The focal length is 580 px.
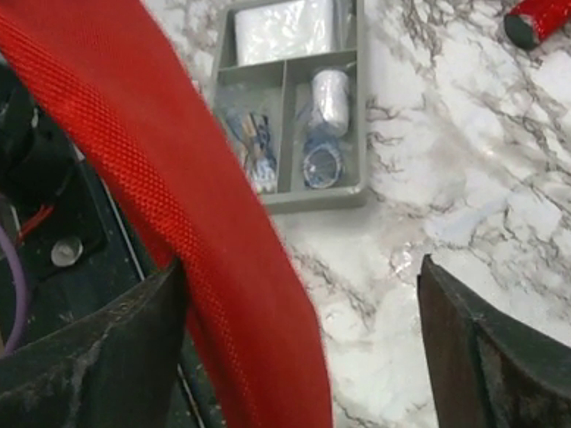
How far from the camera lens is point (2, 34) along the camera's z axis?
0.118 m

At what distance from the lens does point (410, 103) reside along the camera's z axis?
1.642 feet

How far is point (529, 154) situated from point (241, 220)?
13.50 inches

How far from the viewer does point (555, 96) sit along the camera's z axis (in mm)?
462

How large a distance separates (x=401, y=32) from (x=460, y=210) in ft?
0.659

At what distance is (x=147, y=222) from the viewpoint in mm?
131

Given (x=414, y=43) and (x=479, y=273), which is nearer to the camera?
(x=479, y=273)

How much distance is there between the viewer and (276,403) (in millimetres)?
155

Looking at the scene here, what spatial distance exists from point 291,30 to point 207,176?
1.330ft

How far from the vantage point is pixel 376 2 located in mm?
571

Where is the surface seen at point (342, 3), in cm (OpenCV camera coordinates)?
(5.4, -19.8, 53.4)

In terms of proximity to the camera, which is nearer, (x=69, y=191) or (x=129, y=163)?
(x=129, y=163)

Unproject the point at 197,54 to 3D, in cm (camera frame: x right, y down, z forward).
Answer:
(-9.2, -16.7, 60.9)

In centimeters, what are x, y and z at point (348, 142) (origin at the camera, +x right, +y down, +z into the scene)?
(5.3, -5.9, 47.4)

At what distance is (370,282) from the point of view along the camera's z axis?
43.4 centimetres

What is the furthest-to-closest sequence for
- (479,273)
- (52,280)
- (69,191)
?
(69,191), (52,280), (479,273)

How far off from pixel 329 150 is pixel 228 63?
0.155m

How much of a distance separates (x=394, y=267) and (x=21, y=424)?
38.1 centimetres

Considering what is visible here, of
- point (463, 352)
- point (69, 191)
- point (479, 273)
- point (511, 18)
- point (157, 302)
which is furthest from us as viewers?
point (69, 191)

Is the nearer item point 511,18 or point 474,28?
point 511,18

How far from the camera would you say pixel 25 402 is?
0.240 ft

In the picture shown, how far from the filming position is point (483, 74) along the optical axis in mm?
493

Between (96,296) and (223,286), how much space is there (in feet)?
1.269
